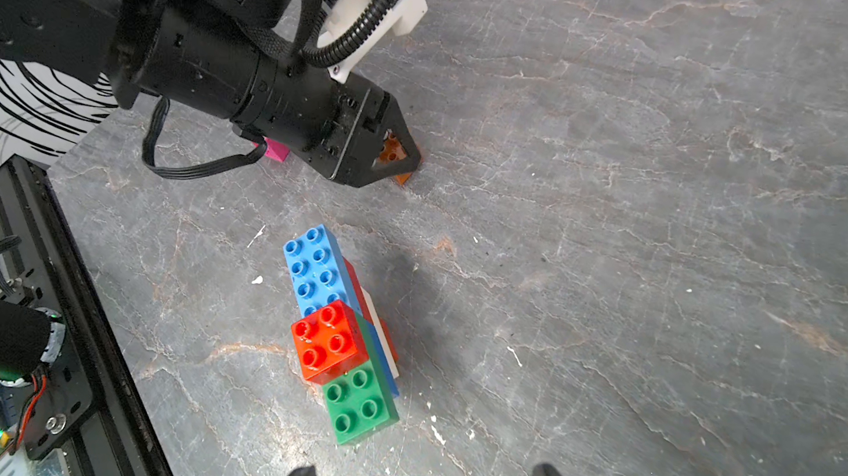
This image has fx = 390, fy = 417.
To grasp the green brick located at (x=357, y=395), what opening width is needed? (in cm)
3.4 centimeters
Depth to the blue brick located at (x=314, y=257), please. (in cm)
25.0 centimeters
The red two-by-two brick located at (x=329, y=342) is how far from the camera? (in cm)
20.4 centimeters
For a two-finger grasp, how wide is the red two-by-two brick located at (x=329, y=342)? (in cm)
3.4 centimeters
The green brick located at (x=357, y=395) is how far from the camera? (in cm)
21.3 centimeters
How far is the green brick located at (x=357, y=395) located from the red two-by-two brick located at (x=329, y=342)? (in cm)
3.3 centimeters
